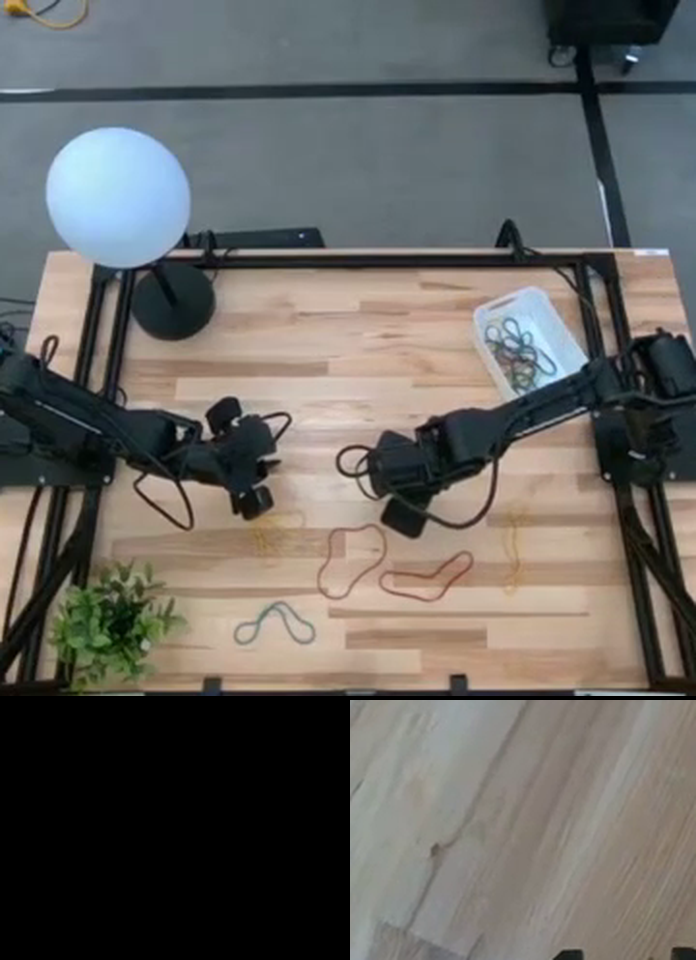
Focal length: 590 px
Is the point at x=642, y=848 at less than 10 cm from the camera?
nope
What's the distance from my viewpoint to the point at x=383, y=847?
Depth: 16.6 cm.
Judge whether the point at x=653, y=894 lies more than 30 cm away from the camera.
nope
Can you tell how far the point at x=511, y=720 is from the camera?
Roughly 17.8 cm.
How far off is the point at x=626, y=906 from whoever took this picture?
Roughly 15.2 cm.
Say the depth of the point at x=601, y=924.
Around 15.1 cm.
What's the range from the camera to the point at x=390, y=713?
The depth is 18.3 cm.
